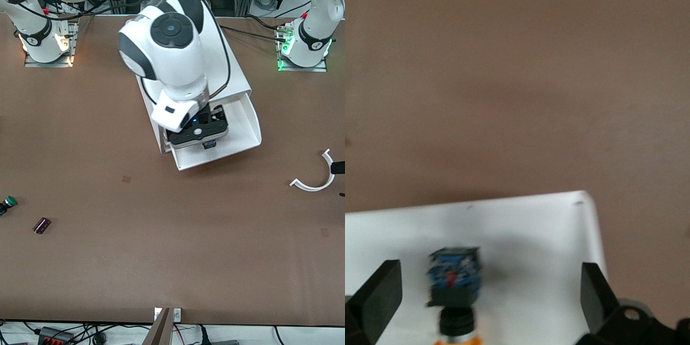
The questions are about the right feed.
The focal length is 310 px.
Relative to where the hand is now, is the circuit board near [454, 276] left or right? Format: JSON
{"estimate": "left"}
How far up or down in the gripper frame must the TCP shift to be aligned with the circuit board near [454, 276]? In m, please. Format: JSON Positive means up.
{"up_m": -0.046}
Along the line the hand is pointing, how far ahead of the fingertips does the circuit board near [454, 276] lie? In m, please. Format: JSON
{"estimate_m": 0.078}
